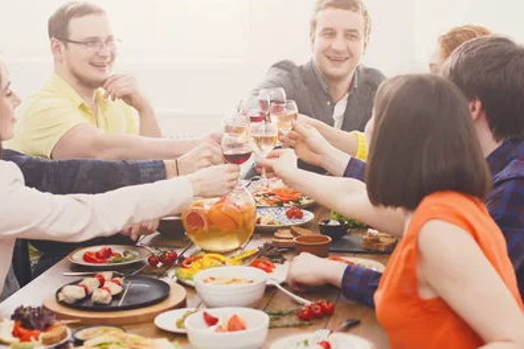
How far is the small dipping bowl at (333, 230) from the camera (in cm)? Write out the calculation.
Edges: (318, 228), (348, 228)
Physical size ≈ 8.0 cm
Apparent size = 348 − 318 = 30 px
Focal length ≈ 960 px
Distance = focal length × physical size ÷ apparent size = 960 × 8.0 ÷ 30 = 256.0 cm
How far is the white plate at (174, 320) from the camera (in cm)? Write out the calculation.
Edges: (153, 322), (200, 309)
Physical size ≈ 9.6 cm
Apparent size = √((200 − 153)² + (322 − 309)²) = 49 px
Distance = focal length × physical size ÷ apparent size = 960 × 9.6 ÷ 49 = 188.1 cm
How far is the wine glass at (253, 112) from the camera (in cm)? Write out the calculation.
Edges: (240, 109), (266, 109)
Physical size ≈ 8.0 cm
Apparent size = 266 − 240 = 26 px
Distance = focal length × physical size ÷ apparent size = 960 × 8.0 ÷ 26 = 295.4 cm
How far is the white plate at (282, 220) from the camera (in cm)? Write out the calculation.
Edges: (256, 218), (314, 217)
Physical size ≈ 17.1 cm
Apparent size = √((314 − 256)² + (218 − 217)²) = 58 px
Distance = focal length × physical size ÷ apparent size = 960 × 17.1 ÷ 58 = 283.0 cm
